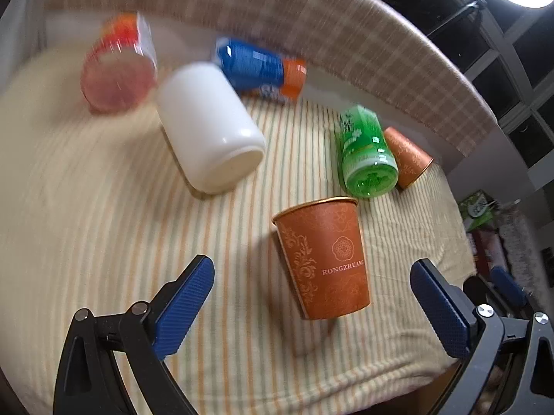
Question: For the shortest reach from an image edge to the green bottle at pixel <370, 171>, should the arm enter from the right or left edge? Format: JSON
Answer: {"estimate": "right"}

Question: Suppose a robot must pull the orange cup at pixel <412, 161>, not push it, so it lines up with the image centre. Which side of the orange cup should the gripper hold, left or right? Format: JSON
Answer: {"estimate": "left"}

